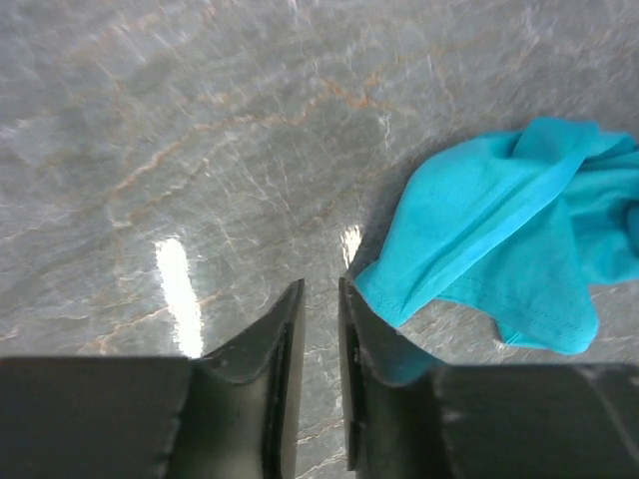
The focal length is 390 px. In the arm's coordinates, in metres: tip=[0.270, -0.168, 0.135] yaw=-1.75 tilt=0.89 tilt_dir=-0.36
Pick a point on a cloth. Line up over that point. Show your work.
Cloth: at (515, 220)
Going straight down, the gripper lands at: (286, 266)
Offset right in the image ≈ 0.139 m
Offset up in the image ≈ 0.029 m
Image right, in the arm's axes = (cos(yaw), sin(yaw)) = (cos(-1.75), sin(-1.75)) = (-0.178, -0.984)
Image up, in the arm's axes = (-sin(yaw), cos(yaw)) = (0.984, -0.178)
Move = offset right · image right + offset up · image up = 0.139 · (-0.178, -0.984) + 0.029 · (0.984, -0.178) = (0.004, -0.142) m
Target = tip + move = (0.270, -0.168) + (0.004, -0.142) = (0.274, -0.310) m
Length of the move = √(0.004² + (-0.142)²) = 0.142 m
Lined up already (within 0.02 m)? 0.142 ≥ 0.02, so no
